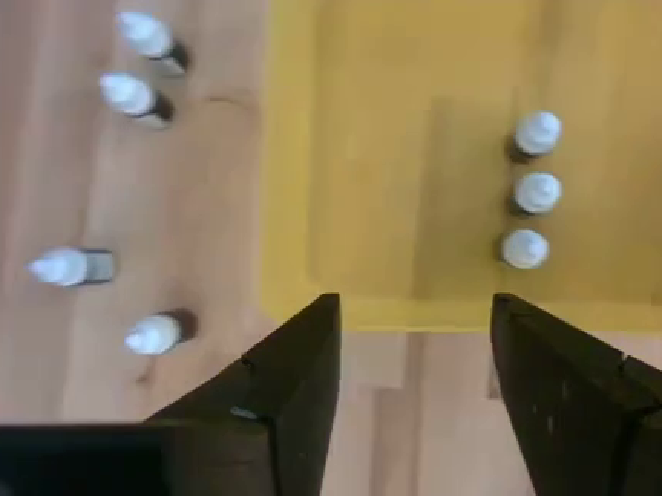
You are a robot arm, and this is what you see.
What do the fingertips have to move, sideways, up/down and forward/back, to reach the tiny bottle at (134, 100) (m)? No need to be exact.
Shift 0.13 metres to the left, 0.03 metres up and 0.15 metres forward.
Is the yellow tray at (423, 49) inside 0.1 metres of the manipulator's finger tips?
Nope
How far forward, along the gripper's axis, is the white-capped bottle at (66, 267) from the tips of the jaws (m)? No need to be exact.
Around 0.11 metres to go.
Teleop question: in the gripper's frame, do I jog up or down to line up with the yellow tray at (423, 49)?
In the gripper's frame, the vertical direction toward the yellow tray at (423, 49) is up.
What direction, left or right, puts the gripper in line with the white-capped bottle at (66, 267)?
Left for the white-capped bottle at (66, 267).
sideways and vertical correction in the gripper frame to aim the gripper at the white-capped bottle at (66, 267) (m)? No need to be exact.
To line the gripper up with the white-capped bottle at (66, 267) in its own frame, it should move 0.15 metres to the left and 0.04 metres down.
